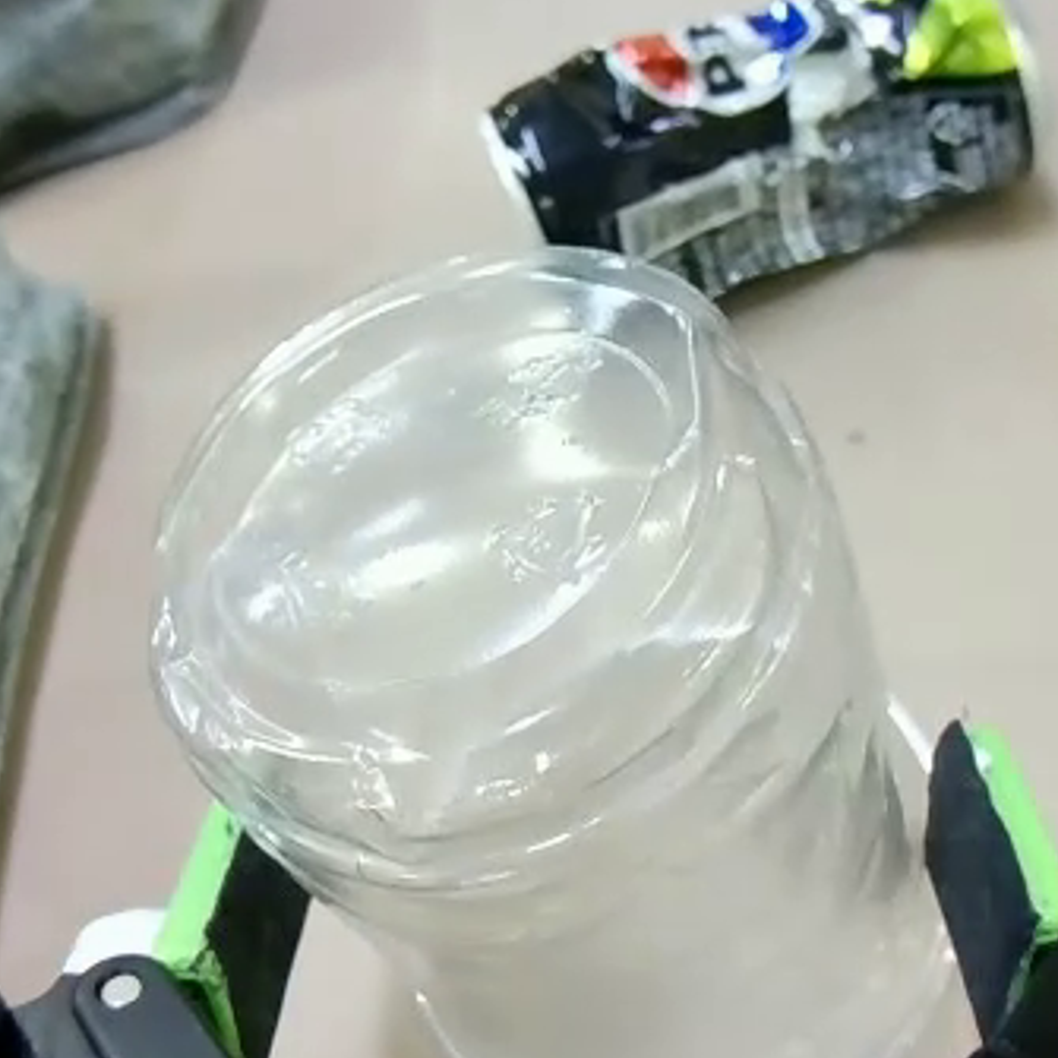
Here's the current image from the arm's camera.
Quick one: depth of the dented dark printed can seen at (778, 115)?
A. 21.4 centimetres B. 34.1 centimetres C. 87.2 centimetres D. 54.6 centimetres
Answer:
A. 21.4 centimetres
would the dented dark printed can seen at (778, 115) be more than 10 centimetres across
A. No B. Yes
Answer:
A. No
